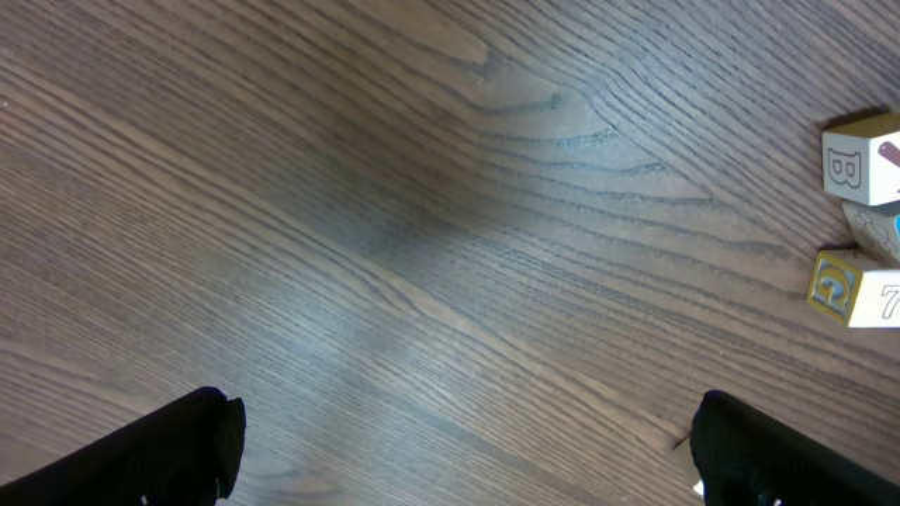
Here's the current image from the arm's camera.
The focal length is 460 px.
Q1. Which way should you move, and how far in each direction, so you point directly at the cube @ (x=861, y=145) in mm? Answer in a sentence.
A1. Shift 175 mm right and 29 mm up.

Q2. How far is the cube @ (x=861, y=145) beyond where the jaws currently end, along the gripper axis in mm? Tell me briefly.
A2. 123 mm ahead.

